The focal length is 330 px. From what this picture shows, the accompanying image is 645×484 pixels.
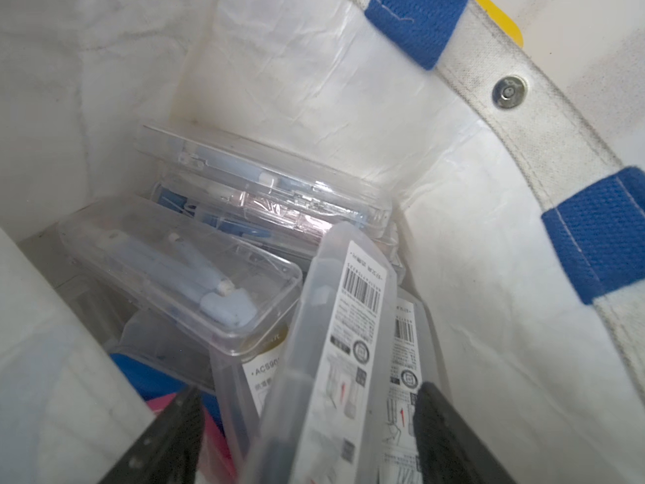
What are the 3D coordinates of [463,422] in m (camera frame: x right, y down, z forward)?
(0.033, 0.039, 0.084)

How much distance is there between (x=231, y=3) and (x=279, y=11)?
2.0cm

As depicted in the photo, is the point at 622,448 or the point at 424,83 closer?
the point at 622,448

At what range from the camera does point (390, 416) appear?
149mm

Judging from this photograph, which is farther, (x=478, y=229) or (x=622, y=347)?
(x=478, y=229)

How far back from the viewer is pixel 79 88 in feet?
0.365

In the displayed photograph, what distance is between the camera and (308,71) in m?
0.152

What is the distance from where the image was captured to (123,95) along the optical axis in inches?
5.24

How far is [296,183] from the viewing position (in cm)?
16.7

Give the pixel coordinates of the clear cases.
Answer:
(179, 269)

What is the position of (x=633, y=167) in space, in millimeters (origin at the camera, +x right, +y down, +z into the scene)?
(113, -26, 128)

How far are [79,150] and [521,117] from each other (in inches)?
7.70

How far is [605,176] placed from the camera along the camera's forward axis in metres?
0.132

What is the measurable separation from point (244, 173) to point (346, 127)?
5.8cm

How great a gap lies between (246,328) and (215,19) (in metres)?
0.124

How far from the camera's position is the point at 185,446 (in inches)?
3.49

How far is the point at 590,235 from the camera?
0.434 feet

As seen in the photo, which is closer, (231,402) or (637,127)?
(231,402)
